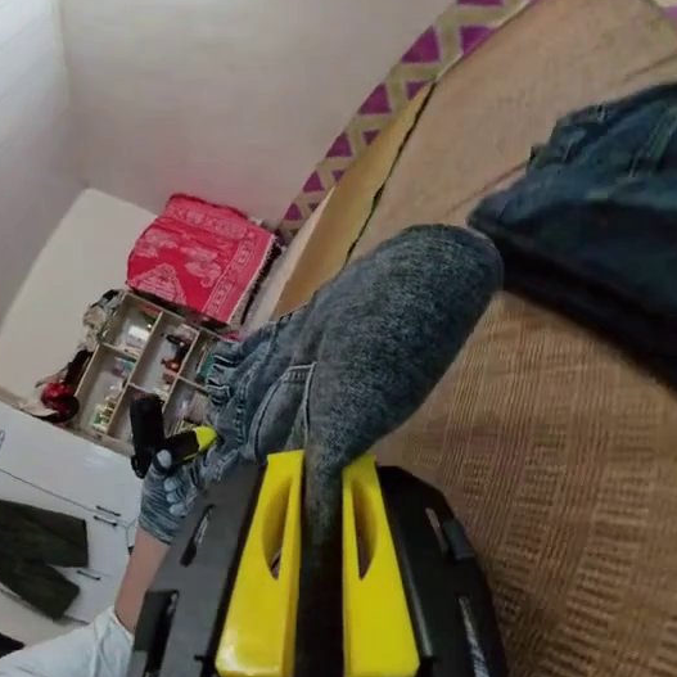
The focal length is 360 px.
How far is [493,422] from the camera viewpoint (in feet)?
0.938

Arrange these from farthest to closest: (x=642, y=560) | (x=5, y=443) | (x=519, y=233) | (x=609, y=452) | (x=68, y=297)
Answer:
(x=68, y=297) > (x=5, y=443) > (x=519, y=233) > (x=609, y=452) > (x=642, y=560)

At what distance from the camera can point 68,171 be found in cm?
289.9

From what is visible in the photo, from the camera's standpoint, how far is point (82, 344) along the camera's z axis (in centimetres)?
270.6

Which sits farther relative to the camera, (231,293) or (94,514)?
(231,293)

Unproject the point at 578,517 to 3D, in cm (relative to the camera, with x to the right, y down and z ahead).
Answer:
(14.9, 9.6, 17.4)

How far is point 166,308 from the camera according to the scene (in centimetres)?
299.5

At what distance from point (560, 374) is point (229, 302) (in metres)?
2.893

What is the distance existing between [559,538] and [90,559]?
9.650ft

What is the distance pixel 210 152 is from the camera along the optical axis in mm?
2478

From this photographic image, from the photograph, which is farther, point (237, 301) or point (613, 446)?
point (237, 301)

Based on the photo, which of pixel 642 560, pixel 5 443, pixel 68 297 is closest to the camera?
pixel 642 560

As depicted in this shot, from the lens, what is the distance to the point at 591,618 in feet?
0.416

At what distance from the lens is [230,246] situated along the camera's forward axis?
9.807ft

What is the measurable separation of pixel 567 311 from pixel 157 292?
3031 millimetres

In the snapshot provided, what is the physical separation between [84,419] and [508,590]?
3319mm

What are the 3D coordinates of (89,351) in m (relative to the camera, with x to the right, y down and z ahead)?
(-2.099, -0.024, 2.705)

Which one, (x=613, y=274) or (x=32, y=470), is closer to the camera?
(x=613, y=274)

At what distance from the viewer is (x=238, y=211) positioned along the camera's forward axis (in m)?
3.050

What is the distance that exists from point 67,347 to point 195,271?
4.318 feet

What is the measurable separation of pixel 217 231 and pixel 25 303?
1880mm

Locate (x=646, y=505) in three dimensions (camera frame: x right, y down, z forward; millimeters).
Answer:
(172, 75, 143)

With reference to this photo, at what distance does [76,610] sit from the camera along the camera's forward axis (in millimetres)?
1691
